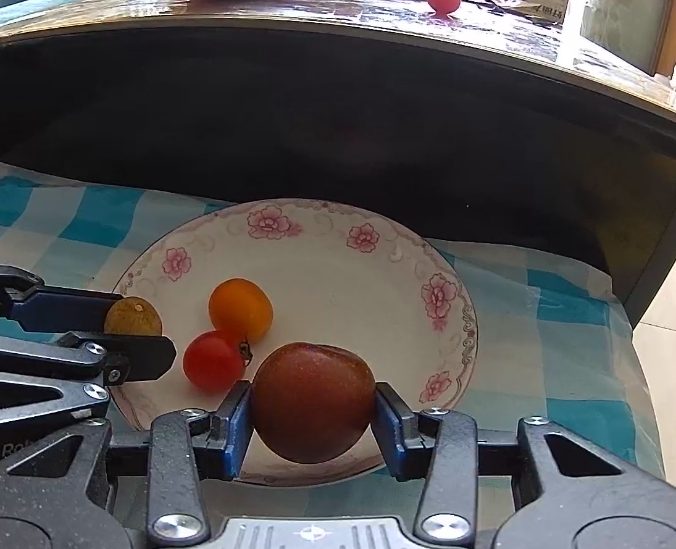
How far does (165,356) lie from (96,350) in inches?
1.59

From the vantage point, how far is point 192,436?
92 millimetres

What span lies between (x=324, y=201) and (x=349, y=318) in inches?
3.07

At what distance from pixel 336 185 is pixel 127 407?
188mm

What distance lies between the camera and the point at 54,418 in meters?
0.089

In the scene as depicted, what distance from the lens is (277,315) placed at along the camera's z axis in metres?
0.242

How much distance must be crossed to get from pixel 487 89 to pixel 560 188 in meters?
0.081

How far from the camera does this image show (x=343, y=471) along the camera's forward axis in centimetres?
15.5

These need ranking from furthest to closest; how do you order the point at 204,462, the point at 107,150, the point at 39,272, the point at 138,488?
the point at 107,150 → the point at 39,272 → the point at 138,488 → the point at 204,462

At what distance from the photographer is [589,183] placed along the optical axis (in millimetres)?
253

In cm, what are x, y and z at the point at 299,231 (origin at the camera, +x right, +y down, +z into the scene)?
(-2.3, -2.6, 27.7)

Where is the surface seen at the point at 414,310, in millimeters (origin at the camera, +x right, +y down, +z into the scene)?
(40, 19, 239)

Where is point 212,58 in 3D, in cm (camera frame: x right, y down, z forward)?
(-7.4, -13.0, 24.6)

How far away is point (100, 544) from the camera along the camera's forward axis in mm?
46

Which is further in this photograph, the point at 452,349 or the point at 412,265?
the point at 412,265

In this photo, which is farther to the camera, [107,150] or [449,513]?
[107,150]

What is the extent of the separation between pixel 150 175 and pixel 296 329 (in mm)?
176

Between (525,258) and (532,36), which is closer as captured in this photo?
(525,258)

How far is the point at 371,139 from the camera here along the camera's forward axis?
26.7 centimetres

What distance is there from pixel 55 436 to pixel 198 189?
26.2 centimetres

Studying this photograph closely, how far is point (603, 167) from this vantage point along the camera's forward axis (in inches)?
9.57

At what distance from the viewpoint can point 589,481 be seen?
0.204ft

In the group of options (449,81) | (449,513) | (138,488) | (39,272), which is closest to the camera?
(449,513)
